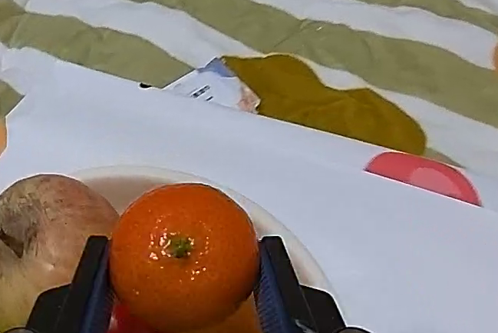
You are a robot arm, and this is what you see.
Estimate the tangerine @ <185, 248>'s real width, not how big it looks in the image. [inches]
It measures about 1.4 inches.
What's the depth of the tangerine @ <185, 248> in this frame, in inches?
I'd say 4.0 inches.
